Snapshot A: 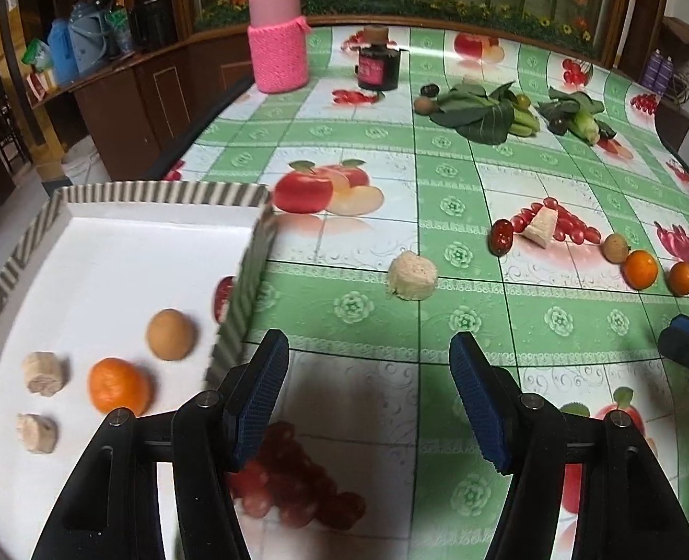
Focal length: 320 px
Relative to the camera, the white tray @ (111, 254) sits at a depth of 20 cm.
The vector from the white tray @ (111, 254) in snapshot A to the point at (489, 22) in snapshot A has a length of 138 cm.
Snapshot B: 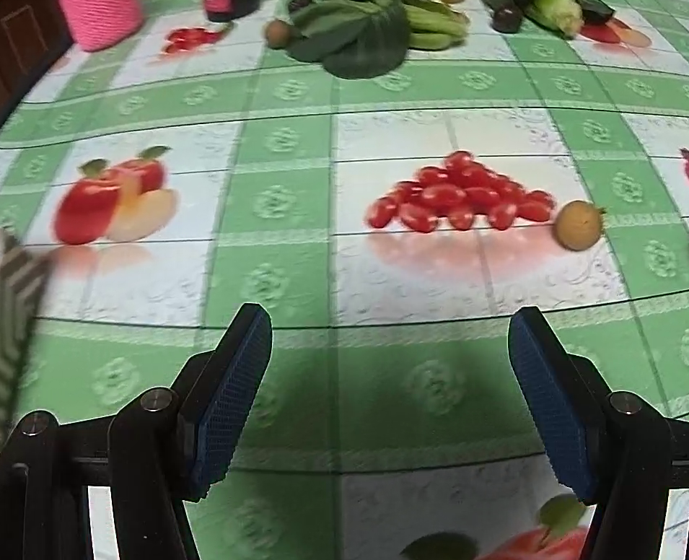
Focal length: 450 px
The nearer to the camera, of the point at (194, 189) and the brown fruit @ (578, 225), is the brown fruit @ (578, 225).
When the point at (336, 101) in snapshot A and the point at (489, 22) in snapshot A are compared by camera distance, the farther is the point at (489, 22) in snapshot A.
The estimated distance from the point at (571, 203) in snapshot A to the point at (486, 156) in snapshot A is 10 cm.
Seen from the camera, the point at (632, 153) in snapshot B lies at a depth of 23 cm.
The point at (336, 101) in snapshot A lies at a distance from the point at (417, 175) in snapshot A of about 18 cm.
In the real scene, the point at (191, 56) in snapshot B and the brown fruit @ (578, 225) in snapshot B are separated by 32 cm, point to point.
